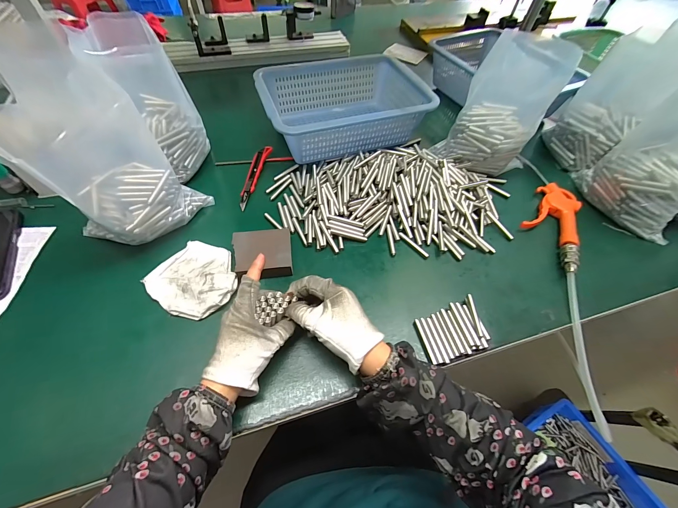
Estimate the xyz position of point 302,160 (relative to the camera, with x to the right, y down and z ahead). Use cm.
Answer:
(-6.9, -17.5, 54.1)

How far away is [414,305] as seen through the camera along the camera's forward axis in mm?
394

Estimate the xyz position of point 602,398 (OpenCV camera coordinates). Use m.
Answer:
(0.987, 0.540, 1.085)

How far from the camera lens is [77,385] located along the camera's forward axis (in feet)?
1.12

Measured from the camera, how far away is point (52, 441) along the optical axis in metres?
0.31

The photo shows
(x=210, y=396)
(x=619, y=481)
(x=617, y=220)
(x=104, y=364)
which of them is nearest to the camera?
(x=210, y=396)

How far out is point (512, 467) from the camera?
25.7cm

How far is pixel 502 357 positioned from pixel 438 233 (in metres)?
0.90

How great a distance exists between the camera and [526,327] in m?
0.39

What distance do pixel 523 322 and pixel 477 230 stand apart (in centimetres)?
14.9

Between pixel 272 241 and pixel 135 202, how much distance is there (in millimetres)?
193

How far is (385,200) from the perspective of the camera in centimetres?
49.2

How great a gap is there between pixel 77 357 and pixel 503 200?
683mm

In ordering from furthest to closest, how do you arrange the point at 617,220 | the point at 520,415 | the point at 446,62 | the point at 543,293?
the point at 520,415
the point at 446,62
the point at 617,220
the point at 543,293

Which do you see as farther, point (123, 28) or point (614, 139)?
point (614, 139)

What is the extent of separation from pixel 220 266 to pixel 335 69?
1.641ft

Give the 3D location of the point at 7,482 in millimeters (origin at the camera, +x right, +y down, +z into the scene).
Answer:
(-332, 228, 290)

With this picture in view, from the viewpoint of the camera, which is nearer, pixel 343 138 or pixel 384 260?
pixel 384 260

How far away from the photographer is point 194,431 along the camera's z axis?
0.25 meters

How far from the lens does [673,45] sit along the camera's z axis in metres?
0.53

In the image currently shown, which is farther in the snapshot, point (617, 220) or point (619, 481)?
point (619, 481)

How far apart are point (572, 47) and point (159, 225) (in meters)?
0.66

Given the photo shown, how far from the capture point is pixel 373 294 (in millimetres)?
404
